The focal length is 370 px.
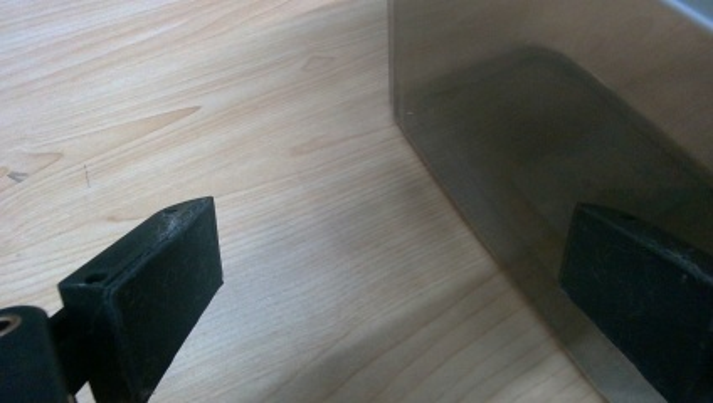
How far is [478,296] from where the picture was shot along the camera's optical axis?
15.1cm

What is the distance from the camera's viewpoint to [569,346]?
0.136 meters

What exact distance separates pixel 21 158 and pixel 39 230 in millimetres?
49

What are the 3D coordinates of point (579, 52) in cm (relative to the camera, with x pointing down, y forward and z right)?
(-3.0, 7.2, 4.4)

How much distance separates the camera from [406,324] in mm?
146

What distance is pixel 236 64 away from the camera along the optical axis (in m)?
0.222

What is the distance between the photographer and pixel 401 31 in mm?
145

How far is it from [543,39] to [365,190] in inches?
4.30

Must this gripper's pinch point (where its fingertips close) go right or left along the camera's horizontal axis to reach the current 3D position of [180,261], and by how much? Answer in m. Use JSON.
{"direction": "left", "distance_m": 0.047}

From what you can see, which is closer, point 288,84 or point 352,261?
point 352,261

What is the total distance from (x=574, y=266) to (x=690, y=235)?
2.1cm

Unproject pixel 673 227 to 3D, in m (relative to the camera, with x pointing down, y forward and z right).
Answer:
(0.005, 0.069, 0.061)

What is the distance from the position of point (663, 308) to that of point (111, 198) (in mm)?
206

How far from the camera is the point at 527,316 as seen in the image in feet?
0.483

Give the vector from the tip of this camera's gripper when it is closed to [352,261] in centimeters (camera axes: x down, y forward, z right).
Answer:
(1.8, 4.6, -1.1)

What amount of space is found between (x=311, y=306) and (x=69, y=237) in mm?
116

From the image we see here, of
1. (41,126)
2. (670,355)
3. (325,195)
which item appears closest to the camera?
(670,355)

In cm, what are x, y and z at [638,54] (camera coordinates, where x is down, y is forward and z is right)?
(-2.5, 6.2, 4.8)

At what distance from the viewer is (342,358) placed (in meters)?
0.140

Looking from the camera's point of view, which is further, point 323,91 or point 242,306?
point 323,91

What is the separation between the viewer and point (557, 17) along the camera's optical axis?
0.240ft

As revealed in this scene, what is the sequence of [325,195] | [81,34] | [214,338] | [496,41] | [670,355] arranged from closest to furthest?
[670,355] < [496,41] < [214,338] < [325,195] < [81,34]

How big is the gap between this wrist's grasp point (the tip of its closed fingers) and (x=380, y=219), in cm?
5.6

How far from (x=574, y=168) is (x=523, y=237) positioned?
1.66 inches

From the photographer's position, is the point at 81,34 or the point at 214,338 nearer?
the point at 214,338

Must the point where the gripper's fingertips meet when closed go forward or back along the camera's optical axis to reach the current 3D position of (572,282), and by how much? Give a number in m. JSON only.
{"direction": "back", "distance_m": 0.031}

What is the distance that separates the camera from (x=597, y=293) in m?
0.076
